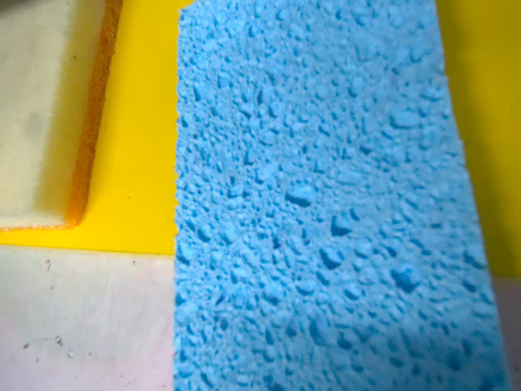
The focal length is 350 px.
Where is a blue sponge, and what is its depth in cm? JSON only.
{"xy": [322, 206], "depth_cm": 7.8}
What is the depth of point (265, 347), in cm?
7.5
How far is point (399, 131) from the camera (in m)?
0.075
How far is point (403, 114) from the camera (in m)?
0.075
